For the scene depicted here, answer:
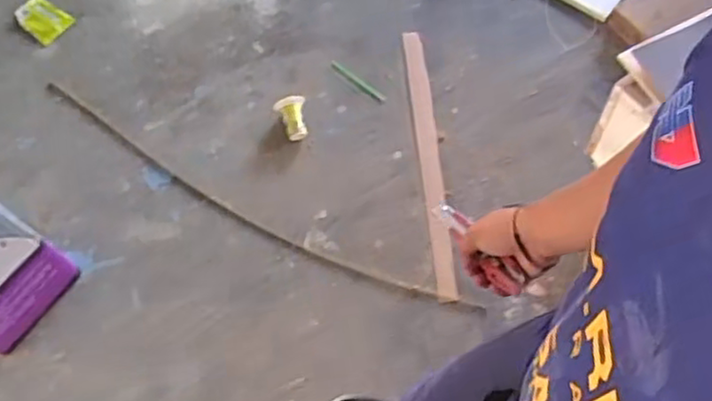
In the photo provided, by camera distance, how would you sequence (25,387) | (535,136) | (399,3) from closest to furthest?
(25,387)
(535,136)
(399,3)

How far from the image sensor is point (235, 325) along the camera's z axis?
1416mm

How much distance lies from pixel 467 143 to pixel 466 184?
103mm

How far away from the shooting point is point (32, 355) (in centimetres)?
140.7

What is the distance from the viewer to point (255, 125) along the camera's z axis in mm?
1609

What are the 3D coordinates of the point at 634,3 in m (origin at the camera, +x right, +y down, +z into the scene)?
(0.619, -0.439, 1.508)

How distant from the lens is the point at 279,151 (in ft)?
5.167

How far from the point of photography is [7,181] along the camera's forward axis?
5.155 ft

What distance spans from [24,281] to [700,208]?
4.424 ft

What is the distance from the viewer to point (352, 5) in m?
1.718

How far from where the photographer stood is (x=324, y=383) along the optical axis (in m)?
1.367

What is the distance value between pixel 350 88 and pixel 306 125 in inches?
5.83

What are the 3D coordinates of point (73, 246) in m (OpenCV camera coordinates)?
(-0.599, 0.097, 1.508)

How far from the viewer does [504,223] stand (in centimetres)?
68.9

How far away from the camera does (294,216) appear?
1514mm

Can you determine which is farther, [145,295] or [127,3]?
[127,3]

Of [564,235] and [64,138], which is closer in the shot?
[564,235]

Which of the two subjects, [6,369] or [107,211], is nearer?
[6,369]

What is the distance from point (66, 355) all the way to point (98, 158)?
0.458m

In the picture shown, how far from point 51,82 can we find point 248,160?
54.1 centimetres

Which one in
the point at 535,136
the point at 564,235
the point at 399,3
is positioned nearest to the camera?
the point at 564,235

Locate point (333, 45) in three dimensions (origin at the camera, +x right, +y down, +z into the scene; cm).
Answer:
(-5.2, -37.3, 167.8)

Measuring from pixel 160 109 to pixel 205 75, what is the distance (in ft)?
0.430
